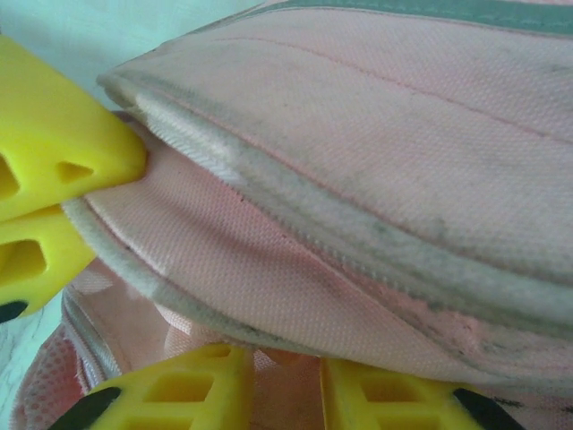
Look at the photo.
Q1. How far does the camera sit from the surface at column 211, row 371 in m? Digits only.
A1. 0.07

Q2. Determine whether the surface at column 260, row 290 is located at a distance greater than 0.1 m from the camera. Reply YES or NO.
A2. NO

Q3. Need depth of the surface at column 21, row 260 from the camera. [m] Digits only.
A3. 0.07

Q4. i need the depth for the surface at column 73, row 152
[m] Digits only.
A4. 0.07

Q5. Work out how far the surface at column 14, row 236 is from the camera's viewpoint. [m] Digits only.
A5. 0.07

